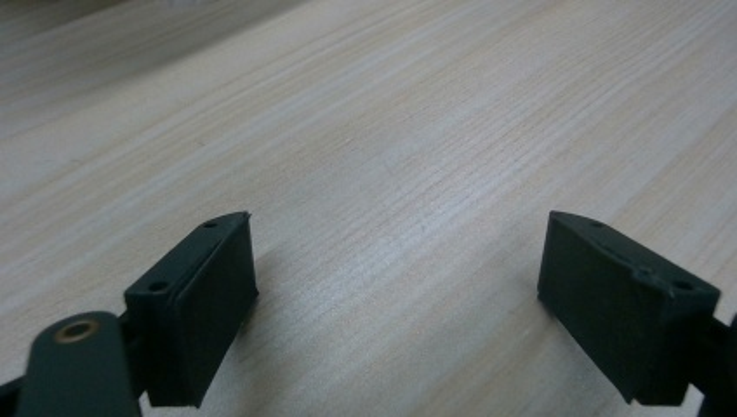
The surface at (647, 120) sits 13.5 centimetres from the camera.
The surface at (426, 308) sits 10.1 centimetres from the camera.
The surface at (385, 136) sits 12.9 centimetres from the camera.
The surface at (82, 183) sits 11.8 centimetres from the camera.
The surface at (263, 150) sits 12.6 centimetres from the camera.
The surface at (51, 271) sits 10.4 centimetres from the camera.
